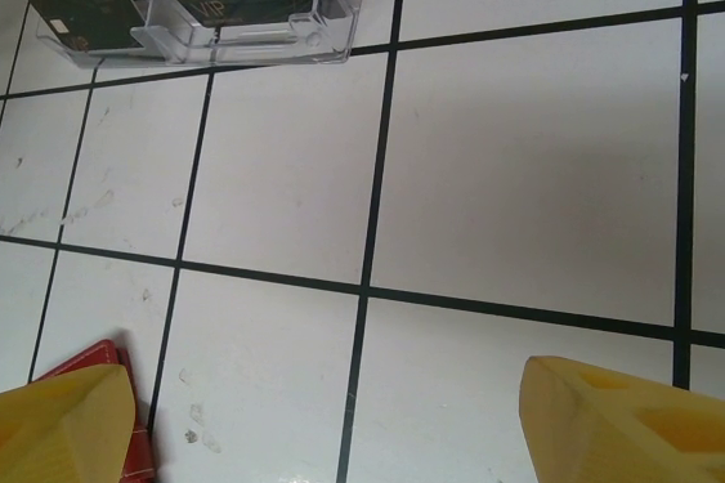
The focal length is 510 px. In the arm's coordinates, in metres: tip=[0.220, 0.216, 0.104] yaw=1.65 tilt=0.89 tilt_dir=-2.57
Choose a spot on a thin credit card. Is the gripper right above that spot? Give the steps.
Thin credit card: at (88, 8)
Going straight down, the gripper lands at: (465, 370)
Error right in the image: about -0.164 m
Error up in the image: about 0.181 m
Image right, in the arm's axes = (cos(yaw), sin(yaw)) = (cos(1.65), sin(1.65)) = (-0.079, 0.997)
Image up, in the arm's axes = (-sin(yaw), cos(yaw)) = (-0.997, -0.079)
Move = error right * image right + error up * image up = -0.164 * (-0.079, 0.997) + 0.181 * (-0.997, -0.079) = (-0.168, -0.178) m
Goal = tip + move = (0.220, 0.216) + (-0.168, -0.178) = (0.052, 0.038) m
Distance to move = sqrt((-0.168)^2 + (-0.178)^2) = 0.245 m
Lined up (within 0.02 m)? 0.245 >= 0.02, so no
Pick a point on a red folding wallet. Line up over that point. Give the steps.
Red folding wallet: at (139, 469)
Going straight down, the gripper lands at: (465, 370)
Error right in the image: about -0.143 m
Error up in the image: about -0.042 m
Image right, in the arm's axes = (cos(yaw), sin(yaw)) = (cos(1.65), sin(1.65)) = (-0.079, 0.997)
Image up, in the arm's axes = (-sin(yaw), cos(yaw)) = (-0.997, -0.079)
Move = error right * image right + error up * image up = -0.143 * (-0.079, 0.997) + (-0.042) * (-0.997, -0.079) = (0.053, -0.139) m
Goal = tip + move = (0.220, 0.216) + (0.053, -0.139) = (0.273, 0.077) m
Distance to move = sqrt(0.053^2 + (-0.139)^2) = 0.149 m
Lined up before the move (within 0.02 m)? 0.149 >= 0.02, so no
